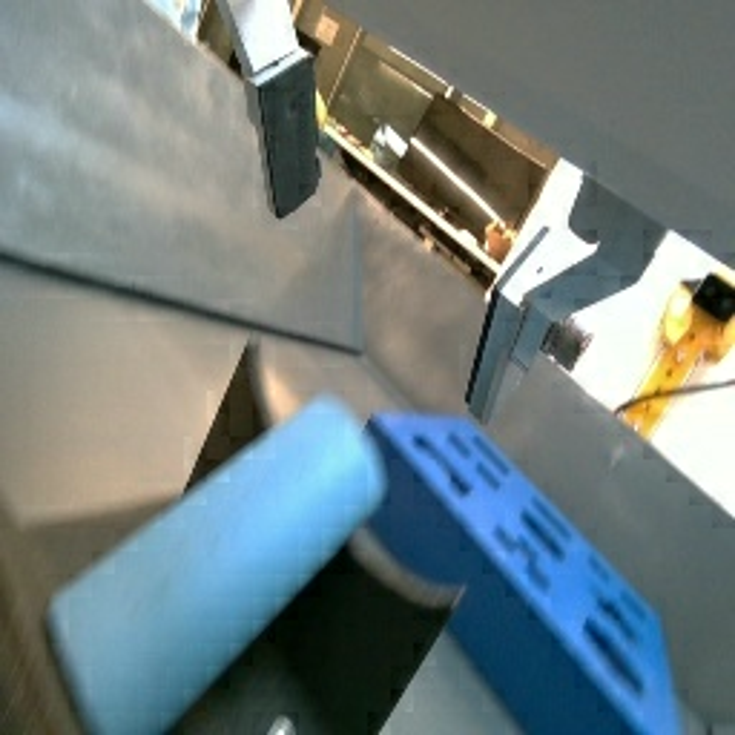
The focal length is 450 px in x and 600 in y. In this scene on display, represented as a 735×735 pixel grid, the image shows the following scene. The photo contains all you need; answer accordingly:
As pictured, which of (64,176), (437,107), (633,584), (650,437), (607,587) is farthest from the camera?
(437,107)

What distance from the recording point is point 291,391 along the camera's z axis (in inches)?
15.86

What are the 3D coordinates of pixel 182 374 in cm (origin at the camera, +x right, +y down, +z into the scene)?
(-12.1, 0.4, 30.6)

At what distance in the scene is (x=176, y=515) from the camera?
0.457 ft

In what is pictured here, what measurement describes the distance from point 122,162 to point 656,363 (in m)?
0.60

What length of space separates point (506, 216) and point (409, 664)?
3.79 metres

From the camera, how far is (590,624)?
0.30 metres

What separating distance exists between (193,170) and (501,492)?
1.141 feet

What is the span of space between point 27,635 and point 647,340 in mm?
666

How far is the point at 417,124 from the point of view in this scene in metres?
4.08

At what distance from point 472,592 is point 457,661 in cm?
3.2

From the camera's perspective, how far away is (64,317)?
26.9cm

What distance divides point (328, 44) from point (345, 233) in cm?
437.6

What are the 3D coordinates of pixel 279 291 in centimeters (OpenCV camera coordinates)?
(-8.8, -6.3, 49.6)

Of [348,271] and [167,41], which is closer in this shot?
[167,41]

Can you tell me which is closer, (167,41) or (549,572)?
(549,572)

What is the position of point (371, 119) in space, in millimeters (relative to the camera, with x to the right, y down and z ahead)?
(119, -1781, 4271)

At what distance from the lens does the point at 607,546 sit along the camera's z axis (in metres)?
0.50

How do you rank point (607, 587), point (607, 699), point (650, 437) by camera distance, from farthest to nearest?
point (650, 437) > point (607, 587) > point (607, 699)

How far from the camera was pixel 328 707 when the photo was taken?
17.0 cm

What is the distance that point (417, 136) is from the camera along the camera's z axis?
407.1cm

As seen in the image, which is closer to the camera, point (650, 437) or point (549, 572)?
point (549, 572)

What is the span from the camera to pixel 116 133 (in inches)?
13.46
